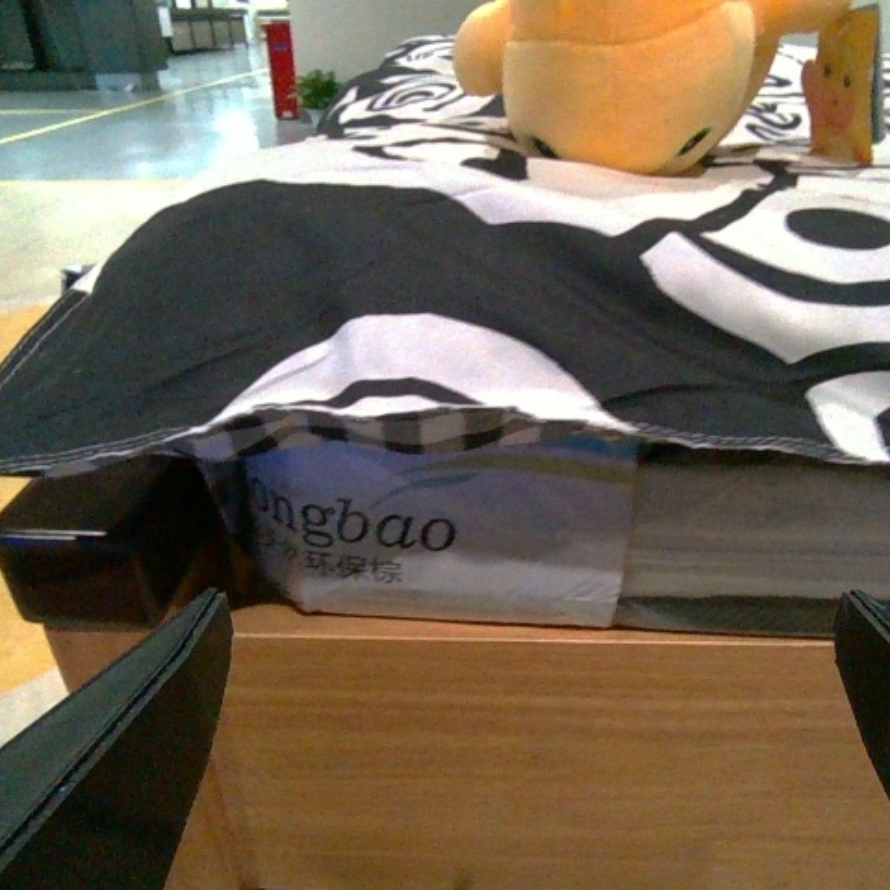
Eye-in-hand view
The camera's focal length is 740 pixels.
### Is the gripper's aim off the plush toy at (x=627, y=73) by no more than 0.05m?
no

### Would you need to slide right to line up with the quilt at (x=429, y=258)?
no

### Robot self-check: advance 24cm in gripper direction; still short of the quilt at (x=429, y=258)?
no

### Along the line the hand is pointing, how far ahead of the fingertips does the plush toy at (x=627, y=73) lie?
0.221m

